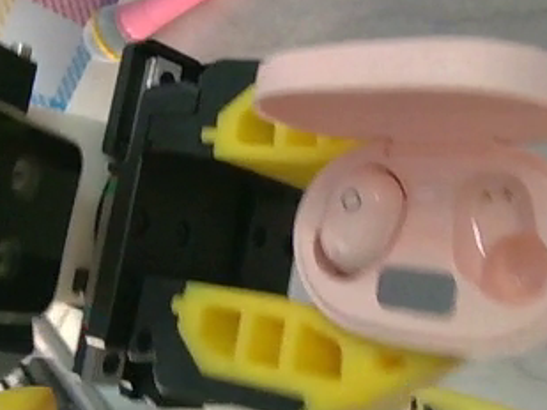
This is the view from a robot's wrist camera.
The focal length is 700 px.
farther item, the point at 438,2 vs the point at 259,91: the point at 438,2
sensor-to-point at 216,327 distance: 162 millimetres
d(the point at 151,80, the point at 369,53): 98 millimetres
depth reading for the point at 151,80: 195 millimetres
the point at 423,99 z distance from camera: 114 millimetres
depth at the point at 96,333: 174 millimetres
